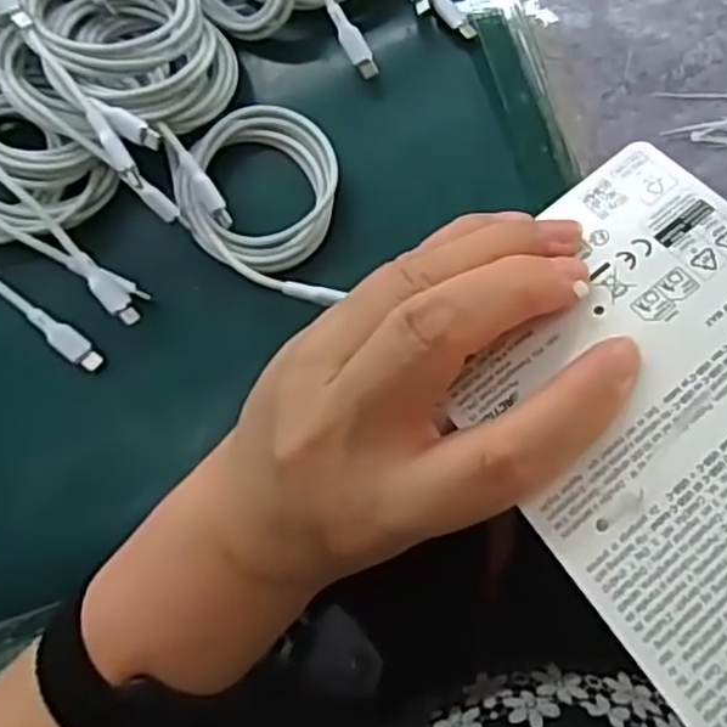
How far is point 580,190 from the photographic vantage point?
0.237 metres

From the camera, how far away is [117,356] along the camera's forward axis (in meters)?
0.432

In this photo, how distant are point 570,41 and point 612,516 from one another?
0.295 meters

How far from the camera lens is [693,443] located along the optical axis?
0.634ft

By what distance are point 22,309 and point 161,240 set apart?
68 mm

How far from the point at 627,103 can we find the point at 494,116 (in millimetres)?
71

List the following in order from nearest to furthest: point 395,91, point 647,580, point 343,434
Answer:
1. point 647,580
2. point 343,434
3. point 395,91

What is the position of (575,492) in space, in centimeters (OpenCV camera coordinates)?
(5.3, 3.1, 20.1)

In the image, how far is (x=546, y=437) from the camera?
0.193 metres

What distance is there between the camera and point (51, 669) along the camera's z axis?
0.987ft

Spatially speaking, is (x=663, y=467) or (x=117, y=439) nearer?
(x=663, y=467)

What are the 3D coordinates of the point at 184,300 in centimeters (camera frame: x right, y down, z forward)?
(-8.5, -3.5, 43.2)

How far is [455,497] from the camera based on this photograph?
0.655 feet

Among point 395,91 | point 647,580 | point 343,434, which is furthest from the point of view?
point 395,91

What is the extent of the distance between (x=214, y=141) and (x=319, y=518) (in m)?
0.255

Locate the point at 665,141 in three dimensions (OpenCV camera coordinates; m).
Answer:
(0.155, -0.114, 0.383)

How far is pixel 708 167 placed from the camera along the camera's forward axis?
37.6 cm

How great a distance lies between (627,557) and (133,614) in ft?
0.541

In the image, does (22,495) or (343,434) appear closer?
(343,434)

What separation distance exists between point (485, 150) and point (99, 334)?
0.210 m

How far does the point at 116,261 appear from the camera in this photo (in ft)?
1.410

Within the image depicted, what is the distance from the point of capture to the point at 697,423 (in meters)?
0.194
